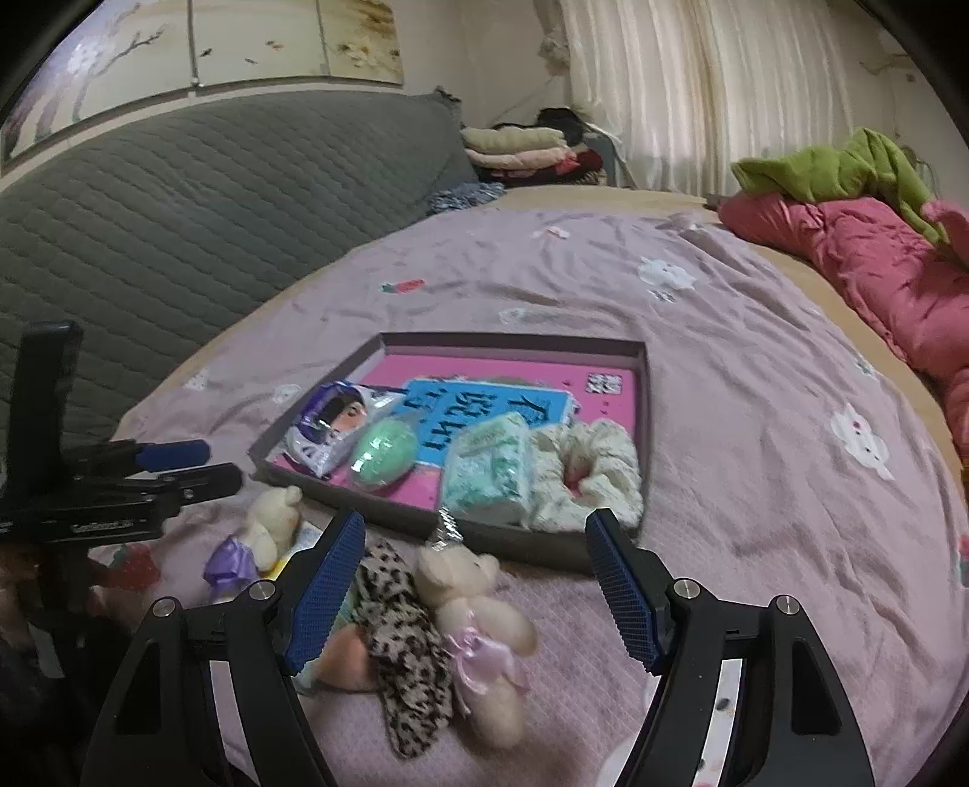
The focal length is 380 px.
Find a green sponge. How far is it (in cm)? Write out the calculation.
Position in the image: (385, 452)
Edge pixels: (364, 432), (401, 476)
Size in the image = √((401 − 364)² + (476 − 432)²) = 57 px
True size ≈ 3.9 cm
Depth = focal length × true size / size in the image = 380 × 3.9 / 57 = 26.0 cm
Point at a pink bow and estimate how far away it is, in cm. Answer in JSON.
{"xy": [482, 660], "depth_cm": 12.4}
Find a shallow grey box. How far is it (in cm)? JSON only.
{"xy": [509, 542], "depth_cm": 19.4}
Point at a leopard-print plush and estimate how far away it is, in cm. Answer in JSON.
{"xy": [405, 646], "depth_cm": 12.8}
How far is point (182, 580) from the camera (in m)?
0.210
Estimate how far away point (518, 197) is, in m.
1.327
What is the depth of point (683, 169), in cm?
188.2
